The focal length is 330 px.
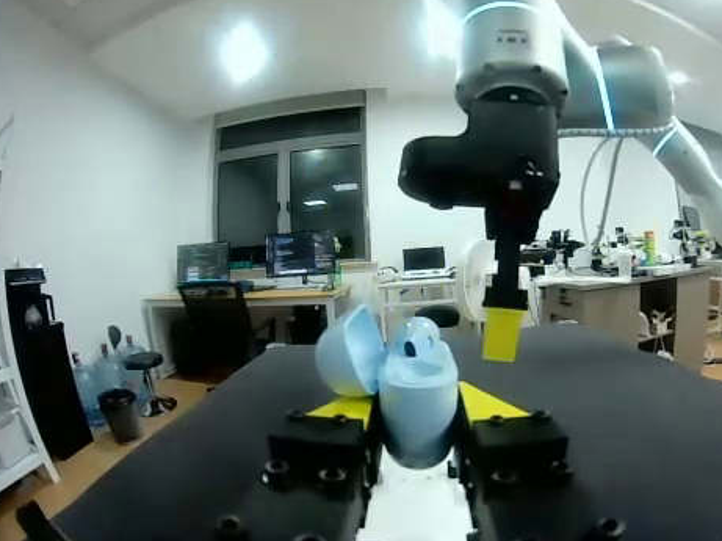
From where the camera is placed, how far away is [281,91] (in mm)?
2661

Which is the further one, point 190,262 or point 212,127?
point 212,127

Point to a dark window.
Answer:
(293, 199)

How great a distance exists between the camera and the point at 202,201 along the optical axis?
3.079 meters

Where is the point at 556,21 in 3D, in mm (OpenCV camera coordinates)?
(158, -218, 185)

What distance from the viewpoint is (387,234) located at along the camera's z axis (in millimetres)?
2756

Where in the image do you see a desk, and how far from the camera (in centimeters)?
(293,295), 200.7 centimeters

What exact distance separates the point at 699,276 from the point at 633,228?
1.413 meters

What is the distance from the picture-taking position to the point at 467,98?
220mm

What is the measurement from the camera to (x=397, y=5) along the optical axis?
158.5 centimetres

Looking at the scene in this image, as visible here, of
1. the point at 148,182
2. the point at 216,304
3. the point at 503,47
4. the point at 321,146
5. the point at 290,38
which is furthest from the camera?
the point at 321,146

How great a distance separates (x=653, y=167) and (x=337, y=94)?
10.588ft

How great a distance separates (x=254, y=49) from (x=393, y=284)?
2028mm

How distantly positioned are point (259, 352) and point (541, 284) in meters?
1.571

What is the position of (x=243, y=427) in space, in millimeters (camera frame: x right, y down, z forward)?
(-140, 176, 329)

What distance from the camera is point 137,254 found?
87.01 inches

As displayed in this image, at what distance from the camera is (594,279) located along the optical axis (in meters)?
1.264

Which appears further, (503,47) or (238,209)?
(238,209)

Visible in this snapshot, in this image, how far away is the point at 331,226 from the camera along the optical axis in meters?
2.948
